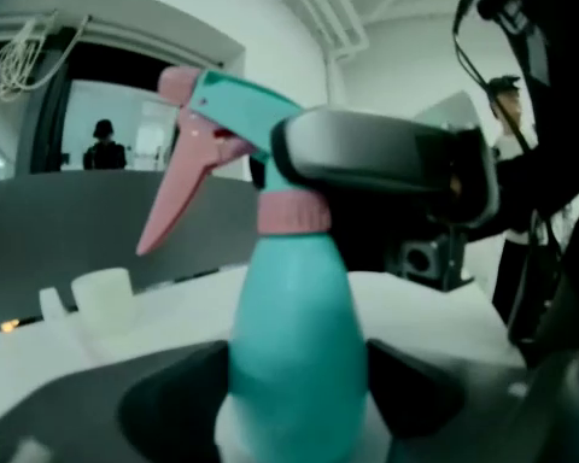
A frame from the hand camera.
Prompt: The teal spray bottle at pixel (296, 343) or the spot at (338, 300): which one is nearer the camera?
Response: the teal spray bottle at pixel (296, 343)

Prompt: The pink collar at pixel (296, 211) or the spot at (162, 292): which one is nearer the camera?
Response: the pink collar at pixel (296, 211)

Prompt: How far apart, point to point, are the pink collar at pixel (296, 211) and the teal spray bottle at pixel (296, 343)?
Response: 54 mm

